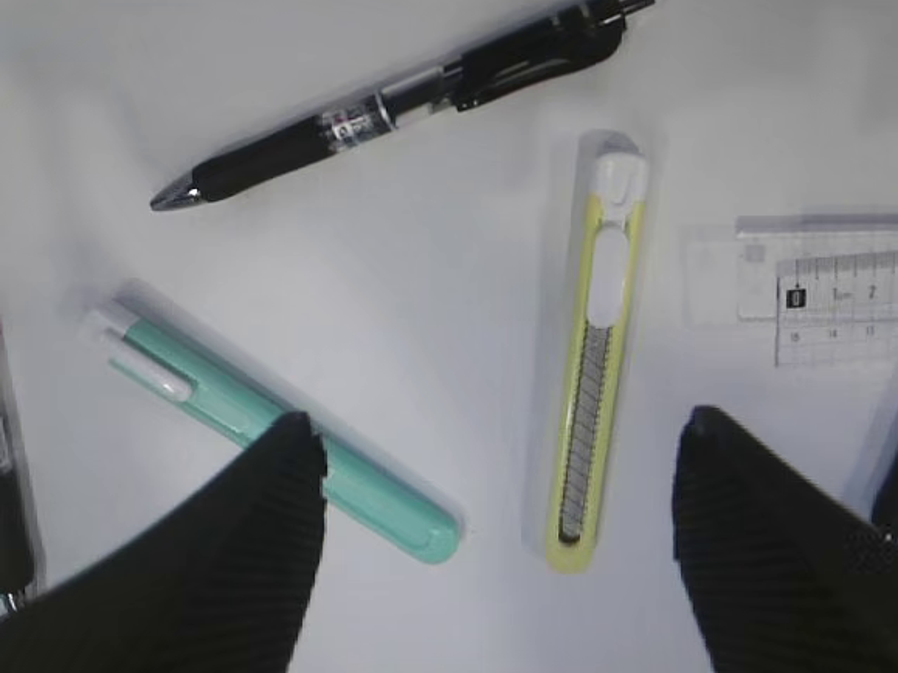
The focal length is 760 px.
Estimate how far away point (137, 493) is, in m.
0.246
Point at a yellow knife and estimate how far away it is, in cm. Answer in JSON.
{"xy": [596, 352], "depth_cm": 21.7}
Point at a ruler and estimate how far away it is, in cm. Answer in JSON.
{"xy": [844, 289], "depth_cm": 19.7}
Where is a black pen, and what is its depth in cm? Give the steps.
Position in the image: (407, 93)
Edge pixels: (161, 212), (655, 1)
Span in the image = sqrt((655 - 161)^2 + (212 - 1)^2) = 537 px
True span: about 14.7 cm
Distance from the camera = focal length * true span / span in the image = 760 * 14.7 / 537 = 20.8 cm
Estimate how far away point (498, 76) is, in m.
0.199
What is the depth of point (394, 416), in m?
0.233
